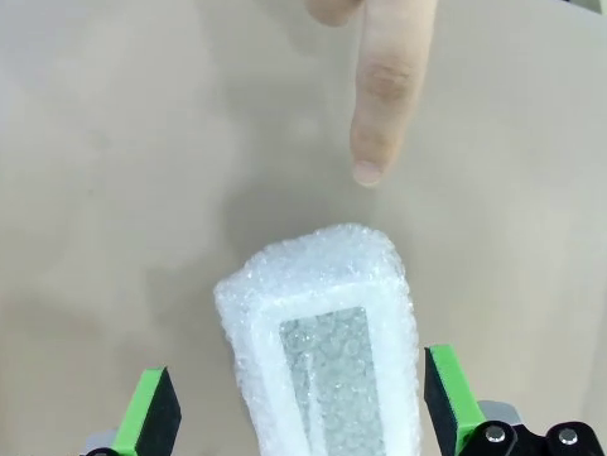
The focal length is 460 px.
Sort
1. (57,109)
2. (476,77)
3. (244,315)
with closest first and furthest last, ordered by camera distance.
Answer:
(244,315)
(57,109)
(476,77)

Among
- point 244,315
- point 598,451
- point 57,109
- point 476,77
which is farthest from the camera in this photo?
point 476,77

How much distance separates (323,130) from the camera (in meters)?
0.264

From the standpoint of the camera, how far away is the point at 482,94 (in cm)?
27.5

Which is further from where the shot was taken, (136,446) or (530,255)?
(530,255)

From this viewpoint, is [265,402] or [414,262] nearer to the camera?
[265,402]

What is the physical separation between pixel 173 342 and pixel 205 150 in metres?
0.117

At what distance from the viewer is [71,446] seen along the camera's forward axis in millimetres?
264

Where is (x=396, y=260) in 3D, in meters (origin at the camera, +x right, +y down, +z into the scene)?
(0.044, 0.015, 0.211)

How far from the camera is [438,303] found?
0.286 m

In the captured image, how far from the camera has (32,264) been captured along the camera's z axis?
24.9 cm

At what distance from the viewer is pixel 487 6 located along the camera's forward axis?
0.269 m

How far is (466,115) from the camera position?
10.82 inches

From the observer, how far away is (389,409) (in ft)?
0.732

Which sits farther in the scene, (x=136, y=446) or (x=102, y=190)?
(x=102, y=190)

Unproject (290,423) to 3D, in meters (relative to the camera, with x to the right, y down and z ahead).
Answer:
(-0.006, 0.099, 0.218)

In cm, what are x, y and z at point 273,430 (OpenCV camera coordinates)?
(-1.5, 10.4, 22.0)

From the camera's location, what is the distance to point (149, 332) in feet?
0.864

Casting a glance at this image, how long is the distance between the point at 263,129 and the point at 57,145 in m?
0.125

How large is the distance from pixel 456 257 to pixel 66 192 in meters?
0.245

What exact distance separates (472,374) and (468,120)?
6.78 inches

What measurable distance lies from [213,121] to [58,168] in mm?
98

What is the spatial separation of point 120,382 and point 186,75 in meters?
0.193
